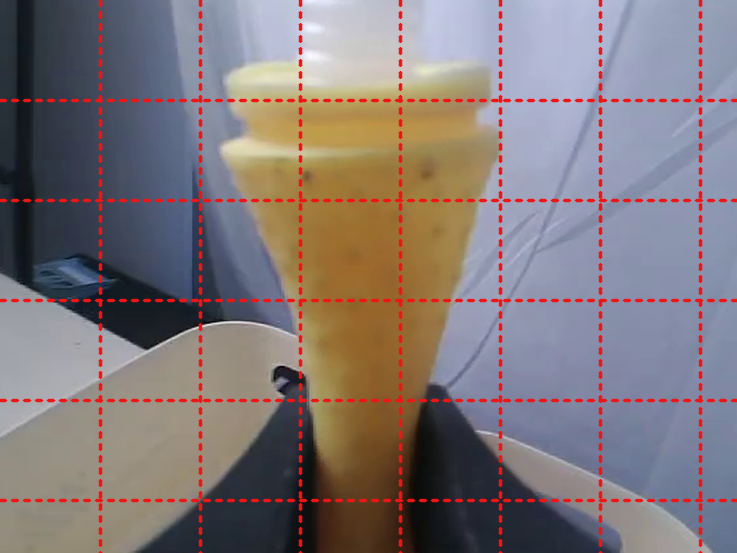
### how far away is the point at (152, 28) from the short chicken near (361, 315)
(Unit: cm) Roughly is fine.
Looks like 94 cm.

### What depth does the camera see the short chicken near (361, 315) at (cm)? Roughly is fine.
8 cm.

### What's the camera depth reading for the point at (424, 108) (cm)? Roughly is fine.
The camera is 8 cm from the point at (424, 108).

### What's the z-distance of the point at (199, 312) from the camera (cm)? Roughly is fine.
It's roughly 110 cm from the lens.

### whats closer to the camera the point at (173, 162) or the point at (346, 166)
the point at (346, 166)

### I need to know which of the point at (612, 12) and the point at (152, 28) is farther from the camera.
The point at (152, 28) is deeper.

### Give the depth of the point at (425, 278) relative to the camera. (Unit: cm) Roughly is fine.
Approximately 8 cm.

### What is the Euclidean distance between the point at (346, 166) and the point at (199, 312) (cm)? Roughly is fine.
About 107 cm, straight-line.

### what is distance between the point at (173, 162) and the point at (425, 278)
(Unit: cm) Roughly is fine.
About 99 cm.

